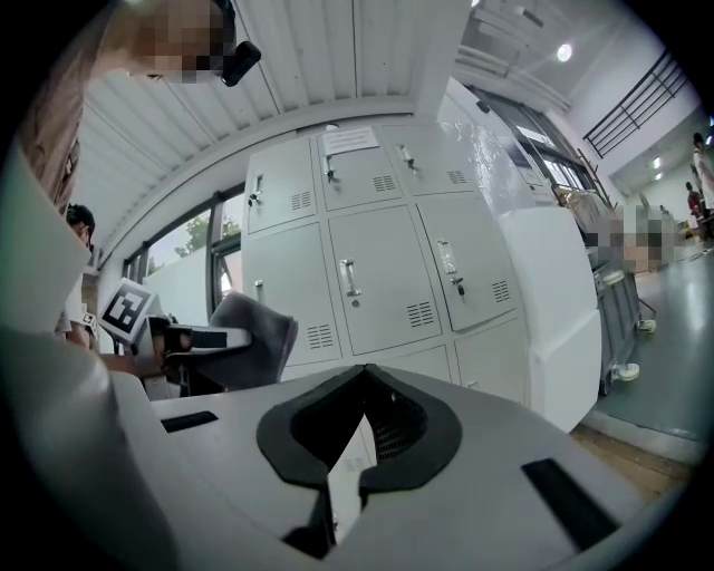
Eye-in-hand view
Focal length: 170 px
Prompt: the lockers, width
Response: 255 millimetres

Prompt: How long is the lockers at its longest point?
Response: 415 millimetres

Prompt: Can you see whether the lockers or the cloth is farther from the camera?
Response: the lockers

